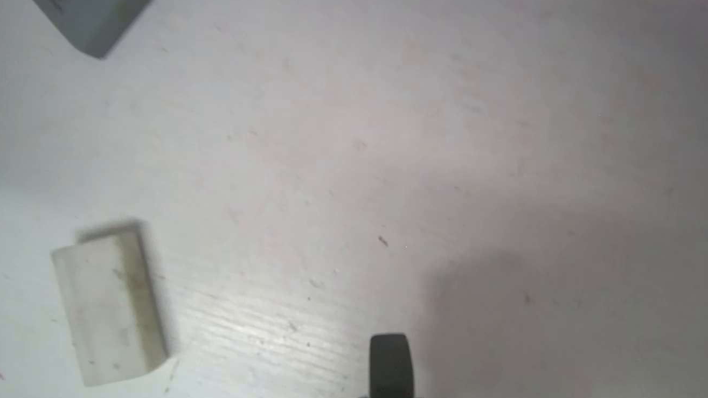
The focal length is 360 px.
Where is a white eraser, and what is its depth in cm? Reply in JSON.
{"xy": [99, 268], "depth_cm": 11.6}
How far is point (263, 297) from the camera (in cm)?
12.3
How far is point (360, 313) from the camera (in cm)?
12.1
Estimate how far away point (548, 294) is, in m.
0.12
